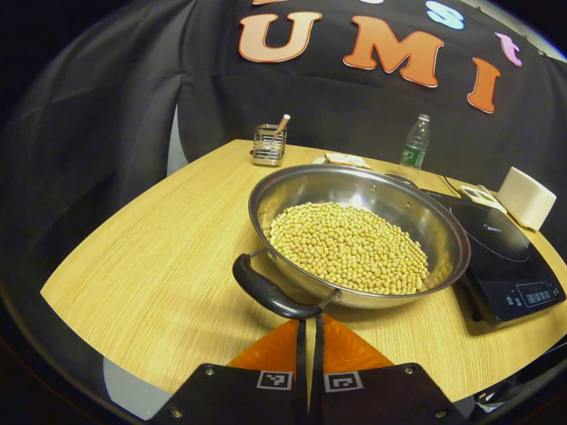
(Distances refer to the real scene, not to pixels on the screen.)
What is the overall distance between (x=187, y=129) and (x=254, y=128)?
0.952ft

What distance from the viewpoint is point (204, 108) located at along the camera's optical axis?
785 millimetres

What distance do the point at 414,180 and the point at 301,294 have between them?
1.731 ft

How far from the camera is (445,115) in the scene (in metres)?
0.560

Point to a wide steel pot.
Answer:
(439, 220)

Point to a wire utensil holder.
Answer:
[268,144]

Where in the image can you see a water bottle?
(415, 146)

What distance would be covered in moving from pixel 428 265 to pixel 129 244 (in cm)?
41.4

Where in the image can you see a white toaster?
(526, 198)

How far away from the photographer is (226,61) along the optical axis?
639 mm

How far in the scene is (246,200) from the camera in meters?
0.391

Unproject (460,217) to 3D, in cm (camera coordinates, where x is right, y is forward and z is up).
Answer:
(32.4, 30.0, -0.9)

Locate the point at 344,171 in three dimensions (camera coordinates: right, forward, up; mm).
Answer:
(100, 341, 79)

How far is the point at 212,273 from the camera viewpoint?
23.6 cm

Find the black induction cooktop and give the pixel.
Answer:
[506, 251]

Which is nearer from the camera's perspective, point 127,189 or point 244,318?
point 244,318

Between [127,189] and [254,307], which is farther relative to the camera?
[127,189]

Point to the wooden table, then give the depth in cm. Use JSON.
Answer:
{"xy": [158, 272], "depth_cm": 22.4}

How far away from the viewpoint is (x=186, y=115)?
0.749m

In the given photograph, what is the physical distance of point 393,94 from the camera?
1.913ft

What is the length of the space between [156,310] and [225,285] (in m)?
0.089

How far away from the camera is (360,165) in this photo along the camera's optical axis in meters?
0.485
